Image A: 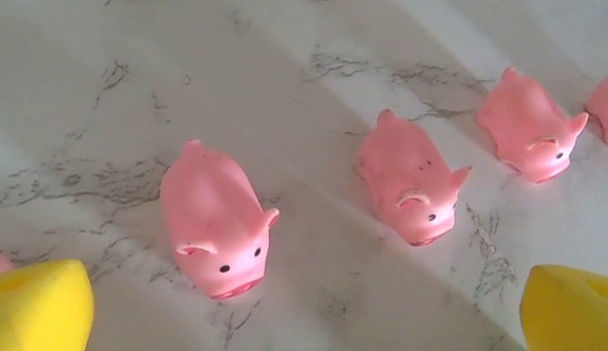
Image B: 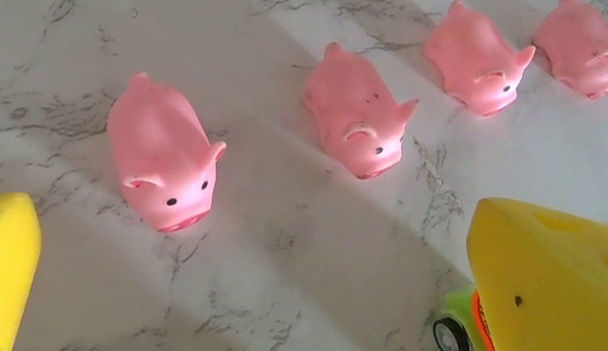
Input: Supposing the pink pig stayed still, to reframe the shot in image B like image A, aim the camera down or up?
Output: up
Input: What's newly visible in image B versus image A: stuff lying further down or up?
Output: down
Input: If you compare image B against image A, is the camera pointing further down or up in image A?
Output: up
